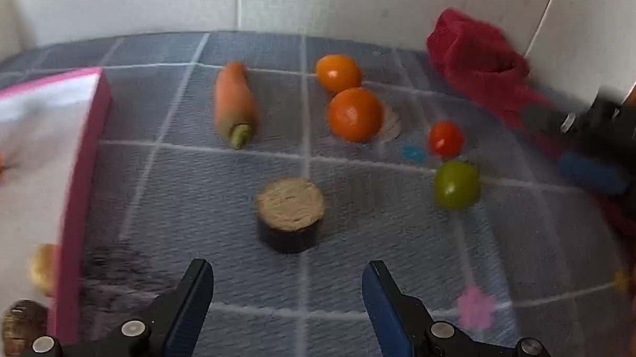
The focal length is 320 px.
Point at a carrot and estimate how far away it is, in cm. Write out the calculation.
Position in the image: (234, 105)
Opposite edges: (214, 106), (256, 104)
Apparent size = sqrt((256 - 214)**2 + (106 - 104)**2) = 42 px
Real size ~ 2.9 cm
Depth = focal length * real size / apparent size = 320 * 2.9 / 42 = 22.1 cm
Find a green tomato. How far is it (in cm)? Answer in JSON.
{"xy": [457, 184], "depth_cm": 18.4}
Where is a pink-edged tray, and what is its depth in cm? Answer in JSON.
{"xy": [80, 183], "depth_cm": 16.8}
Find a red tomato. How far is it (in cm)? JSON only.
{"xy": [444, 137], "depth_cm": 22.0}
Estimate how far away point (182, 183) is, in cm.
19.6
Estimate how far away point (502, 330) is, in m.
0.147
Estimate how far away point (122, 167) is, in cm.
19.8
